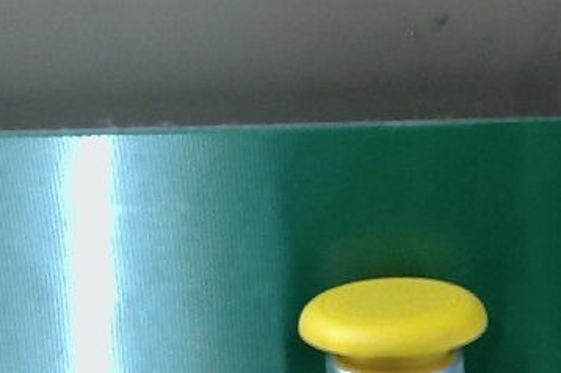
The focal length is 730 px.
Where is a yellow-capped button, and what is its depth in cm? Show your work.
Position in the image: (387, 325)
Edges: (300, 326), (486, 326)
Apparent span = 486 - 300 = 186 px
Actual span ~ 4.1 cm
Depth = focal length * actual span / apparent span = 730 * 4.1 / 186 = 16.1 cm
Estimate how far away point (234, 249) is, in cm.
17.6
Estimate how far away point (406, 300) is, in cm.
16.1
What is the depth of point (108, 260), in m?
0.179
